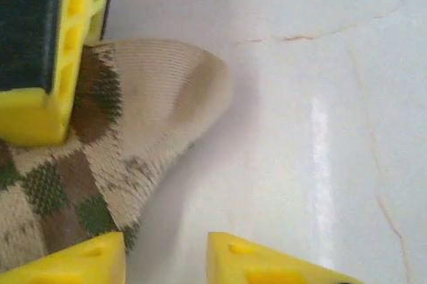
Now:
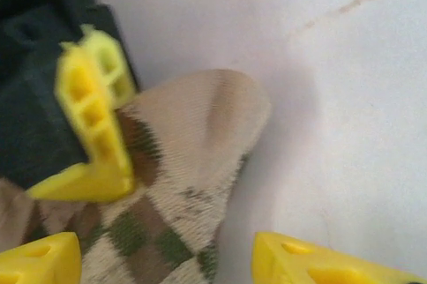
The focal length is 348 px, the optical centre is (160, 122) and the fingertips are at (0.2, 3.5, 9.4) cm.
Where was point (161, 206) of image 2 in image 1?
[98, 168]
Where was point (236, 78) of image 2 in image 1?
[214, 63]
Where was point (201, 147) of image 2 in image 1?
[162, 120]
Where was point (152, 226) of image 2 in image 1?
[79, 187]
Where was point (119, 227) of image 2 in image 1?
[37, 179]
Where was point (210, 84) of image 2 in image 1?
[191, 59]
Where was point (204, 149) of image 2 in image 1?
[164, 122]
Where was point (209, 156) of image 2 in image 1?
[166, 131]
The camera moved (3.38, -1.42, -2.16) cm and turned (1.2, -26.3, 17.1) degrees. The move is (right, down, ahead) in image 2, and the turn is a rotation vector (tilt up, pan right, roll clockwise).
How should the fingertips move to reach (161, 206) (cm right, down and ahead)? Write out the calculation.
Match in image 1: (98, 168)
Lens distortion: small
Corrected for the turn = (98, 168) rotated by (-1.2, 26.3, -17.1) degrees = (277, 169)
Parallax in x = 277 − 161 = 116 px
Pixels from centre = 277 − 160 = 117 px
Depth = (focal length × move right − pixels from centre × move ahead) ÷ parallax = (348 × 3.38 − 117 × (-2.16)) ÷ 116 = (1176.24 − (-252.72)) ÷ 116 = 1428.96 ÷ 116 = 12.3 cm
Right of the camera = (x − centre x) × depth ÷ focal length = (161 − 160) × 12.3 ÷ 348 = 0.0 cm
Down from the camera = (y − centre y) × depth ÷ focal length = (206 − 122) × 12.3 ÷ 348 = 3.0 cm
From the fingertips = (right, down, depth) − fingertips = (0.0, 3.0, 12.3) − (0.2, 3.5, 9.4) = (-0.2, -0.5, 2.9) cm
Between the fingers? no
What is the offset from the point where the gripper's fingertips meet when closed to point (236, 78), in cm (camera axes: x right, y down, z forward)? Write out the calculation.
Match in image 1: (214, 63)
Lens distortion: small
Corrected for the turn = (214, 63) rotated by (-1.2, 26.3, -17.1) degrees = (376, 17)
Parallax in x = 376 − 236 = 140 px
Pixels from centre = 376 − 160 = 216 px
Depth = (focal length × move right − pixels from centre × move ahead) ÷ parallax = (348 × 3.38 − 216 × (-2.16)) ÷ 140 = (1176.24 − (-466.56)) ÷ 140 = 1642.8 ÷ 140 = 11.7 cm
Right of the camera = (x − centre x) × depth ÷ focal length = (236 − 160) × 11.7 ÷ 348 = 2.6 cm
Down from the camera = (y − centre y) × depth ÷ focal length = (78 − 122) × 11.7 ÷ 348 = -1.5 cm
From the fingertips = (right, down, depth) − fingertips = (2.6, -1.5, 11.7) − (0.2, 3.5, 9.4) = (2.4, -5.0, 2.3) cm
Between the fingers? no
